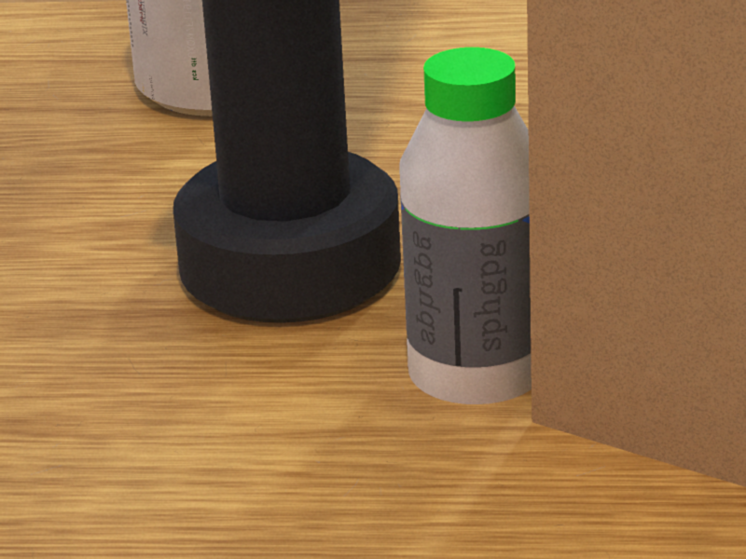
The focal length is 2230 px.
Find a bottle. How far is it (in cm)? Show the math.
Location: (467, 232)
Edges: (462, 48), (467, 403)
Span in pixels = sqrt((467 - 462)^2 + (403 - 48)^2) = 355 px
True span ≈ 12.2 cm
Distance from the camera = focal length * true span / span in pixels = 2230 * 12.2 / 355 = 76.6 cm
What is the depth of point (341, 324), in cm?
81.7
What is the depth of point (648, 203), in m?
0.688
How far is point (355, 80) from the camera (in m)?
1.001
